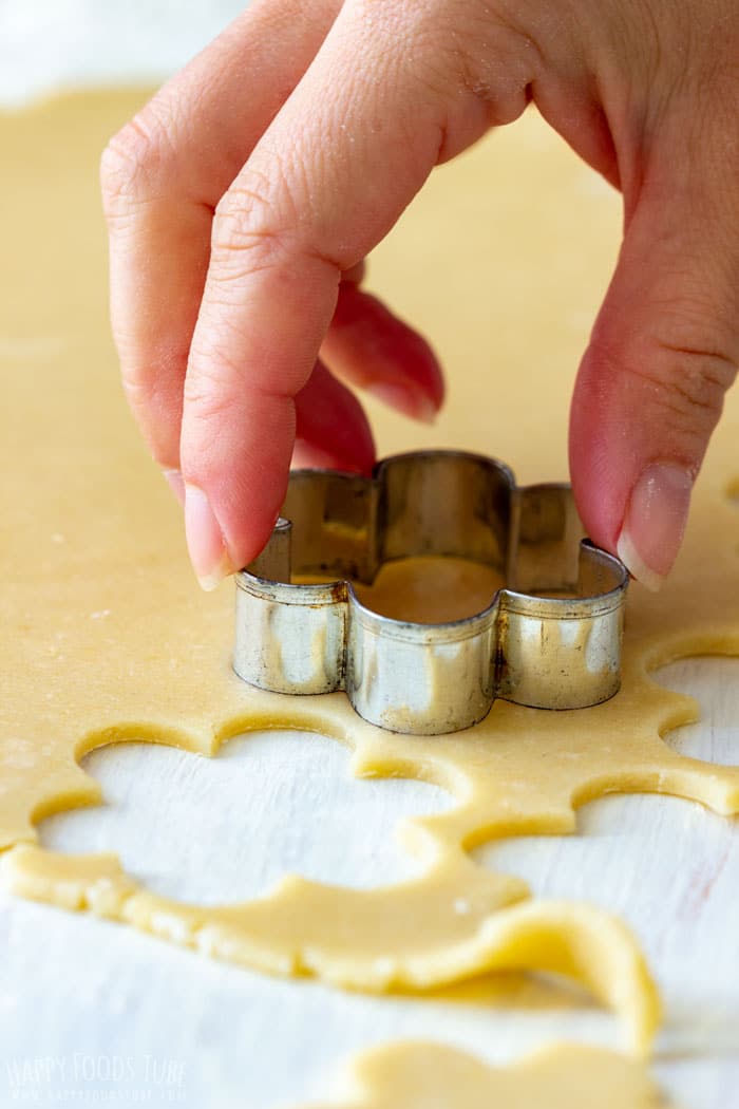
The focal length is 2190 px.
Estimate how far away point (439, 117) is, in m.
0.26
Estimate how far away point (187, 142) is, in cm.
29.1
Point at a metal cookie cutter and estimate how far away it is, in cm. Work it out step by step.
Position in the image: (433, 653)
Endpoints: (238, 583), (623, 606)
Span in pixels = √((623 - 238)² + (606 - 583)²) = 386 px
Actual span ≈ 4.7 cm
Distance = focal length × actual span / span in pixels = 2190 × 4.7 / 386 = 26.7 cm
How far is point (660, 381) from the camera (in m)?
0.27
